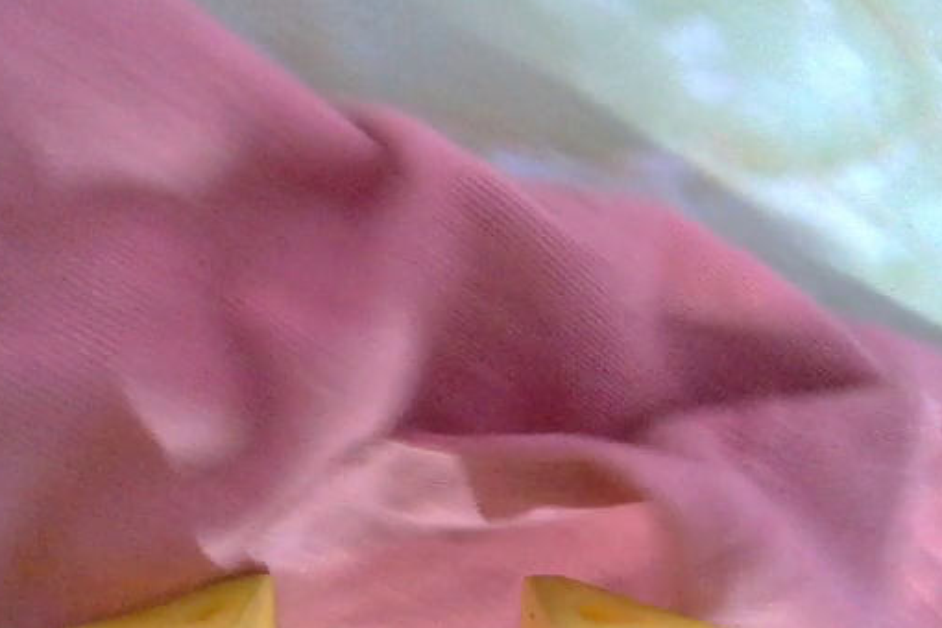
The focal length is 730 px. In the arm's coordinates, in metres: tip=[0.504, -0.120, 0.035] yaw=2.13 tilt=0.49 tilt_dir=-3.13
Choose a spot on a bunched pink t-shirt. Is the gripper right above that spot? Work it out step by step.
Bunched pink t-shirt: at (76, 266)
Spot straight below the gripper: (393, 562)
Offset right in the image ≈ -0.037 m
Offset up in the image ≈ 0.039 m
Image right, in the arm's axes = (cos(yaw), sin(yaw)) = (cos(2.13), sin(2.13)) = (-0.531, 0.848)
Image up, in the arm's axes = (-sin(yaw), cos(yaw)) = (-0.848, -0.531)
Move = offset right × image right + offset up × image up = -0.037 × (-0.531, 0.848) + 0.039 × (-0.848, -0.531) = (-0.013, -0.052) m
Target = tip + move = (0.504, -0.120) + (-0.013, -0.052) = (0.491, -0.172) m
Distance to move = √((-0.013)² + (-0.052)²) = 0.054 m
Lined up (within 0.02 m)? 0.054 ≥ 0.02, so no
